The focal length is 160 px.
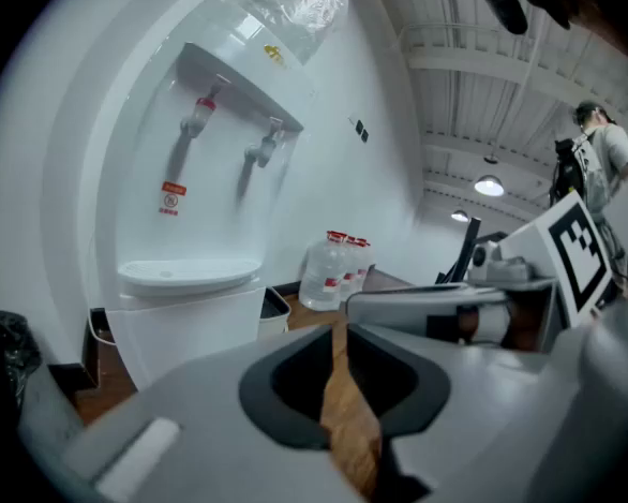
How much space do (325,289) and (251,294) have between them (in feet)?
2.200

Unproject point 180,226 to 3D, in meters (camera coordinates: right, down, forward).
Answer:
(-0.196, -0.034, 0.202)

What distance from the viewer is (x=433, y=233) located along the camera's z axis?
3.738m

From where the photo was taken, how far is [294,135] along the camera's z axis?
268mm

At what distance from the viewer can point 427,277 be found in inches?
146.39

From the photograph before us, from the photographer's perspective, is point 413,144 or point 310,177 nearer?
point 310,177

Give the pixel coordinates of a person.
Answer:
[608, 150]

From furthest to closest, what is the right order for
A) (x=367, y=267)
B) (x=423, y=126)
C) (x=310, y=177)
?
1. (x=423, y=126)
2. (x=367, y=267)
3. (x=310, y=177)

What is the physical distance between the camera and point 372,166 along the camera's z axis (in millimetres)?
1333

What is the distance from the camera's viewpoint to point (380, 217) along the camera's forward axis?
1947 millimetres

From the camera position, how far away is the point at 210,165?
0.203 meters

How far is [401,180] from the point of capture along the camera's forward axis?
82.48 inches

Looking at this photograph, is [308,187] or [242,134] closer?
[242,134]

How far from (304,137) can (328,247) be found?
0.720m

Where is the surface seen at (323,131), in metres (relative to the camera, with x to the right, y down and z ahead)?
(0.039, -0.680, 0.780)

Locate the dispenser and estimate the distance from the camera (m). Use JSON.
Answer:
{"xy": [212, 187], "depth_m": 0.220}

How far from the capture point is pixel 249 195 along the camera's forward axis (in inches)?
10.72

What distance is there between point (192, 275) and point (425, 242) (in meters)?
4.861

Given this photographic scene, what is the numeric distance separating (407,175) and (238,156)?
9.468 feet
